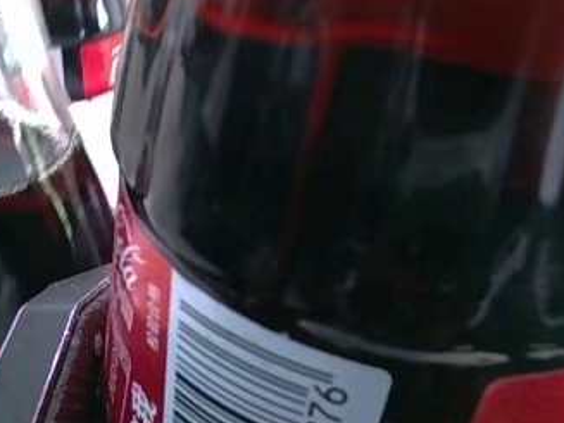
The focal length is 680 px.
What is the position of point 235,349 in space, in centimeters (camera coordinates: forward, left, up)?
(5.2, 0.4, -1.1)

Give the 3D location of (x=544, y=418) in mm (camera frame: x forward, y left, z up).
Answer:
(54, -20, -16)

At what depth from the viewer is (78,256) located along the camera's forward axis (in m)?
0.12

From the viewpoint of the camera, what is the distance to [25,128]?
0.11 metres

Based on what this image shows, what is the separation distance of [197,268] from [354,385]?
15mm

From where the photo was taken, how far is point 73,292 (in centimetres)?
7.7

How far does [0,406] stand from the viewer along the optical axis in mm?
60

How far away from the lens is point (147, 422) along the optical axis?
0.194 feet

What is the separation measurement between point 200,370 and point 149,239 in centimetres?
1.1

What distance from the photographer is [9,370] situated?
0.209 feet

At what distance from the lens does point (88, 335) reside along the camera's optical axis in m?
0.07

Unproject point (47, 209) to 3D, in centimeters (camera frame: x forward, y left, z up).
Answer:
(11.8, 4.2, 0.0)

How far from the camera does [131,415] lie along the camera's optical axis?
0.200 feet

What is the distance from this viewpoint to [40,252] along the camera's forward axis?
11.9 centimetres
